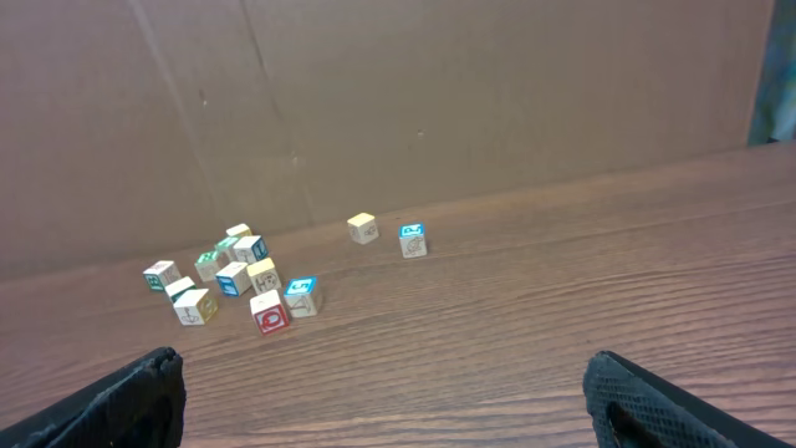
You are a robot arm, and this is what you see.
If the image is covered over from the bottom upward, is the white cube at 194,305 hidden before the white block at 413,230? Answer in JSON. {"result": "yes"}
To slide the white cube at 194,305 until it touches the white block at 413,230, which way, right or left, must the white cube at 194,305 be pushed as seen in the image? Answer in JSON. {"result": "right"}
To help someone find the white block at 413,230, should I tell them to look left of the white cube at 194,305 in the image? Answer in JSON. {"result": "no"}
